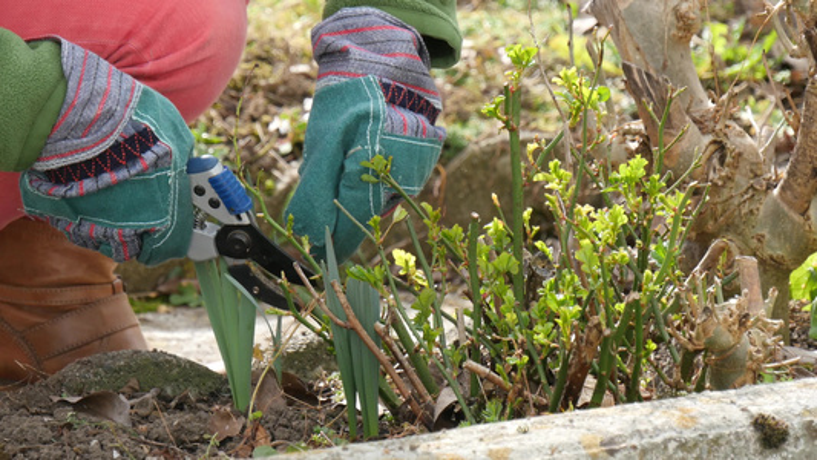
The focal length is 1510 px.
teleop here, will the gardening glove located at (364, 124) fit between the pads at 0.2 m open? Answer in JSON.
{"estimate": true}
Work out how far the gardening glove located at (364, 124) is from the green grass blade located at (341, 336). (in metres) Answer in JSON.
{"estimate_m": 0.2}
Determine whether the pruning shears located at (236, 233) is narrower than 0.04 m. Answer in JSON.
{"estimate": false}
